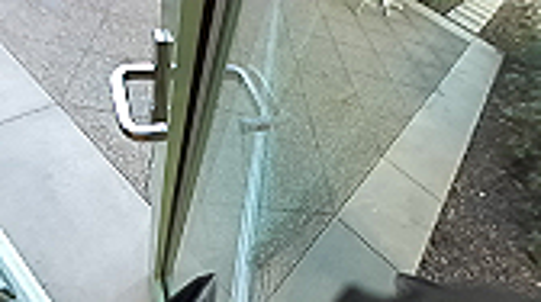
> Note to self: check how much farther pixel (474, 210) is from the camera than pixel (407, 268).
29 cm
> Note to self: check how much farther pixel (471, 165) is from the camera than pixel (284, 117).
130 cm
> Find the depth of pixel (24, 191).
122 cm
